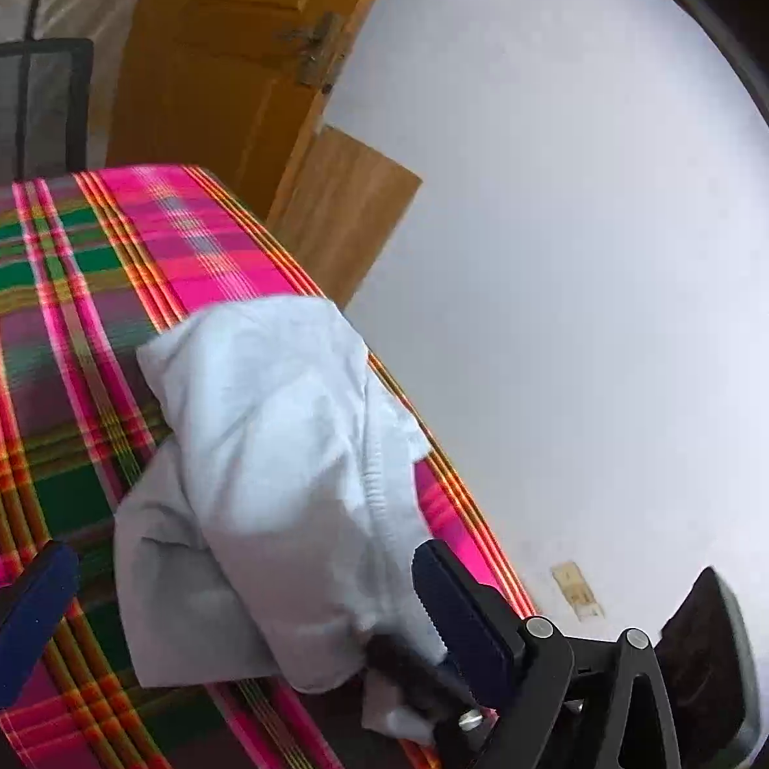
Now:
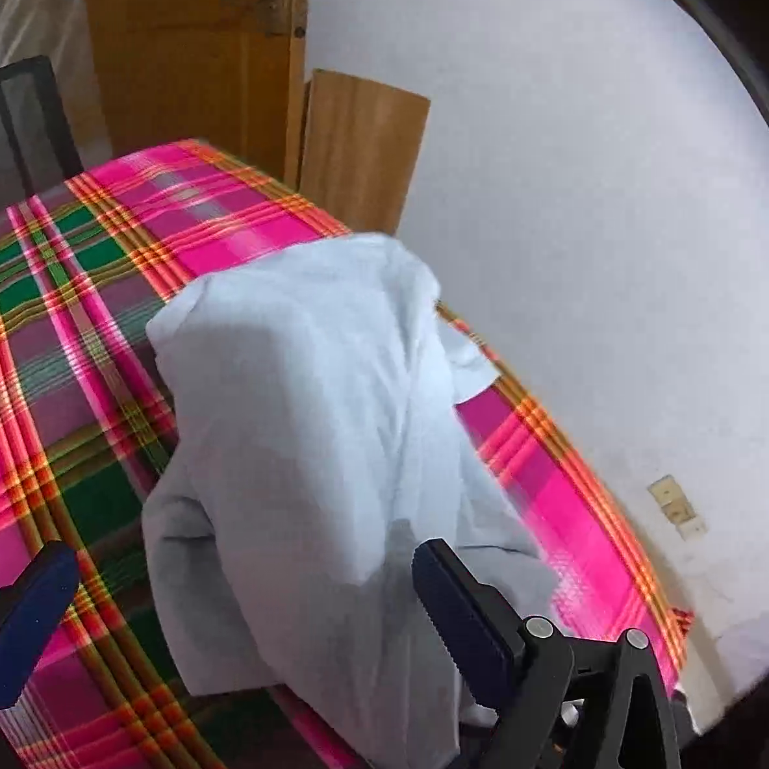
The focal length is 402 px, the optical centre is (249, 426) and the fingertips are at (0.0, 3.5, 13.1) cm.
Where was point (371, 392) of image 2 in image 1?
[336, 445]
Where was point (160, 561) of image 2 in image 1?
[138, 560]
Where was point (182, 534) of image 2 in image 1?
[159, 537]
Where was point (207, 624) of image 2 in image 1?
[172, 622]
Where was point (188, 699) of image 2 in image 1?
[137, 690]
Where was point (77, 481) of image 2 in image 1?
[51, 474]
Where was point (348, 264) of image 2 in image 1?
[321, 325]
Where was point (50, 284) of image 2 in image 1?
[46, 276]
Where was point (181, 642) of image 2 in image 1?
[143, 636]
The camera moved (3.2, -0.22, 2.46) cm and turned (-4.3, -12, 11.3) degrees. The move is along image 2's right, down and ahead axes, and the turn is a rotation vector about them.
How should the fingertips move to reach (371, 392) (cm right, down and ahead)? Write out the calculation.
Match in image 1: (336, 445)
Lens distortion: small
Corrected for the turn = (336, 445) rotated by (4.3, 12, -11.3) degrees = (429, 388)
Parallax in x = 429 − 371 = 58 px
Pixels from centre = 429 − 249 = 180 px
Depth = (focal length × move right − pixels from centre × move ahead) / parallax = (402 × 3.2 − 180 × 2.46) / 58 = (1286.4 − 442.8) / 58 = 843.6 / 58 = 14.5 cm
Right of the camera ≈ 4.6 cm
Down from the camera ≈ -1.3 cm
From the fingertips = (right, down, depth) − fingertips = (4.6, -1.3, 14.5) − (0.0, 3.5, 13.1) = (4.6, -4.8, 1.4) cm
Between the fingers? no
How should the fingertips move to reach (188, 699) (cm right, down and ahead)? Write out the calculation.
Match in image 1: (137, 690)
Lens distortion: large, but it mostly cancels out here
Corrected for the turn = (137, 690) rotated by (4.3, 12, -11.3) degrees = (273, 651)
Parallax in x = 273 − 188 = 85 px
Pixels from centre = 273 − 249 = 24 px
Depth = (focal length × move right − pixels from centre × move ahead) / parallax = (402 × 3.2 − 24 × 2.46) / 85 = (1286.4 − 59.04) / 85 = 1227.36 / 85 = 14.4 cm
Right of the camera ≈ -2.7 cm
Down from the camera ≈ 11.8 cm
From the fingertips = (right, down, depth) − fingertips = (-2.7, 11.8, 14.4) − (0.0, 3.5, 13.1) = (-2.7, 8.3, 1.3) cm
Between the fingers? no
